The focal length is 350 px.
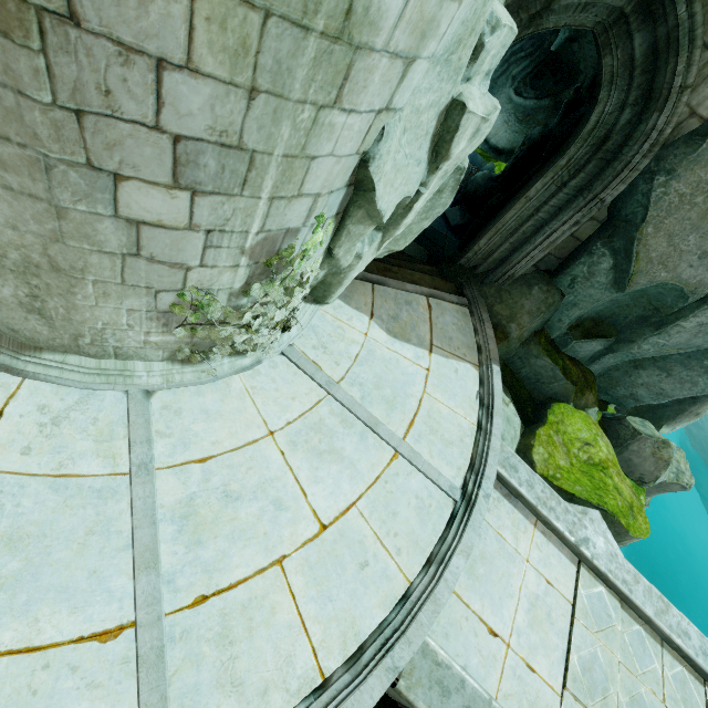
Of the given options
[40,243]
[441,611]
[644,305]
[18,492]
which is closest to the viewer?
[40,243]

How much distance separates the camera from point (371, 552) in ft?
15.5

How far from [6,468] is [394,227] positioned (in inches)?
203

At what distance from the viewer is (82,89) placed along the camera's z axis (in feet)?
6.31

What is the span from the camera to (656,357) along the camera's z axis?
30.1 ft

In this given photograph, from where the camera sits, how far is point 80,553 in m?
3.45

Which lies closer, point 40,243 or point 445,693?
point 40,243

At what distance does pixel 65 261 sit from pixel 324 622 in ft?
14.8

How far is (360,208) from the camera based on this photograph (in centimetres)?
394

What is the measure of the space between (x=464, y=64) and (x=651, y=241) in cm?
542

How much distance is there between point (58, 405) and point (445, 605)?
18.0ft

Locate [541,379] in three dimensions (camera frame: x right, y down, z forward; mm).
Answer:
(4751, 659, 8969)

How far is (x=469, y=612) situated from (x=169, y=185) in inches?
244

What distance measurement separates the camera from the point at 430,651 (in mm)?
4312

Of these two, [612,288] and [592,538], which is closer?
[592,538]

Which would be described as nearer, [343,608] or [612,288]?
[343,608]

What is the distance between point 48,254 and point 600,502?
986 cm

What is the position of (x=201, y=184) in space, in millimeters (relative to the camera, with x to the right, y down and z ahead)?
(-1103, -1231, 2566)

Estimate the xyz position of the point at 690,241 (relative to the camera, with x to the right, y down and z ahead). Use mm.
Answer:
(6178, -2059, 6492)

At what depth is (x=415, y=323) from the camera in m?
7.45

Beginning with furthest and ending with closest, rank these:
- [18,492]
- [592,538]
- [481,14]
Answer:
[592,538], [18,492], [481,14]

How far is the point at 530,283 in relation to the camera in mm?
8297

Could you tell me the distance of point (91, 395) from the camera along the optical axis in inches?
163
